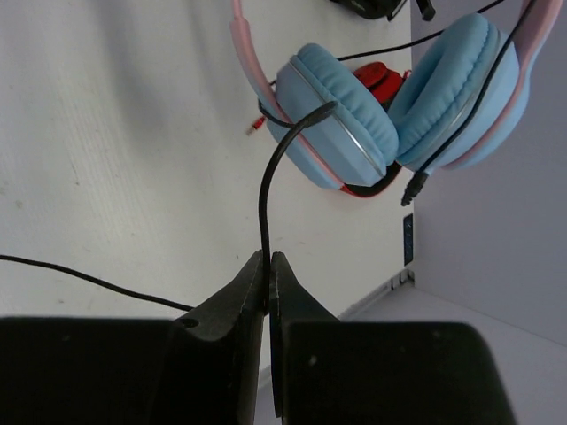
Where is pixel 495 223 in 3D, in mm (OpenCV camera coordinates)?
(357, 10, 579)

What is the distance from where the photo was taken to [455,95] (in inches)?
6.78

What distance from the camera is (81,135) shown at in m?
0.32

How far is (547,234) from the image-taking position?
521 millimetres

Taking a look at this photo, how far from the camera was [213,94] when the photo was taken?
386mm

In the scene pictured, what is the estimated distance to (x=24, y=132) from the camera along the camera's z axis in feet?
0.95

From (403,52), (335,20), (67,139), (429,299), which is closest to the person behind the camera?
(67,139)

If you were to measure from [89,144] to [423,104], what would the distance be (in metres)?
0.29

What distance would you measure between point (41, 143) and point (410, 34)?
56.2 cm

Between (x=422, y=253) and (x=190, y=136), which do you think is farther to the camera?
(x=422, y=253)

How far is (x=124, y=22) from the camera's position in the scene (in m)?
0.32

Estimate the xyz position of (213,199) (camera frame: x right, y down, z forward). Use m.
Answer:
(-0.083, -0.022, 0.413)

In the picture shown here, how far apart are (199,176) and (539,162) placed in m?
0.48

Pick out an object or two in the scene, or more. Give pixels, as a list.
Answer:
- thin black cable (266, 195)

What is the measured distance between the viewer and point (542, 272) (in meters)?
0.55

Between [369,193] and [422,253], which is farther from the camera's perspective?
[422,253]

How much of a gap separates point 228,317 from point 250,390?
0.66 inches

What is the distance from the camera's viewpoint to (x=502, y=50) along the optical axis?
172mm
